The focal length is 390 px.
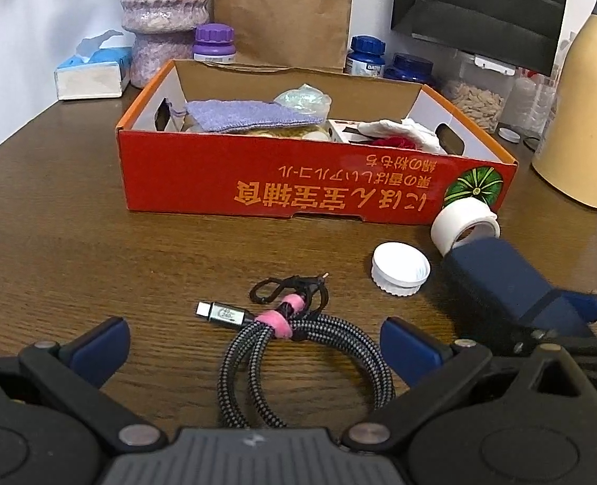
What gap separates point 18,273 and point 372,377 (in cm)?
23.6

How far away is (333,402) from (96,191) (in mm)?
259

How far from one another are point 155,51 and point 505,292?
52.8cm

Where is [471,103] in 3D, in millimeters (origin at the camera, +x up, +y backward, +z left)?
(213, -549, -278)

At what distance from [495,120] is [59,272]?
633 mm

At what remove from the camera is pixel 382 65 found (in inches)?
22.13

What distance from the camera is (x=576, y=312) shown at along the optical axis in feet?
0.678

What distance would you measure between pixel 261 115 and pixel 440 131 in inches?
9.07

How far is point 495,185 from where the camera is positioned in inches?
12.18

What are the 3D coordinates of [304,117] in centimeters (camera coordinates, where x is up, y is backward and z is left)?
(10.6, -32.4, -0.6)

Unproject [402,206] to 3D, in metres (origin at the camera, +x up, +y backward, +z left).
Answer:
(0.028, -0.313, -0.085)

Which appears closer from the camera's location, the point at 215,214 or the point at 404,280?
the point at 404,280

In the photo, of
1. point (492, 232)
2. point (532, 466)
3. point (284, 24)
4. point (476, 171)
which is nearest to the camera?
point (532, 466)

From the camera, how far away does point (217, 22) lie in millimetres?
524

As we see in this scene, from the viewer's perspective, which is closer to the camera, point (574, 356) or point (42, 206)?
point (574, 356)

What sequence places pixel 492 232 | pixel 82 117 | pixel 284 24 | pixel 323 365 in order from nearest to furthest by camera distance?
pixel 323 365 → pixel 492 232 → pixel 82 117 → pixel 284 24

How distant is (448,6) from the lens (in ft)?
1.480

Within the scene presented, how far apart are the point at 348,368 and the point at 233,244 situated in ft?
0.402

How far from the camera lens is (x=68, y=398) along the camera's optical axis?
6.4 centimetres

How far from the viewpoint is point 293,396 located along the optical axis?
0.625ft

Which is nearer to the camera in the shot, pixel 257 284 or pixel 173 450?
pixel 173 450

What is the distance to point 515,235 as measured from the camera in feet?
1.139

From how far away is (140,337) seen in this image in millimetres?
203
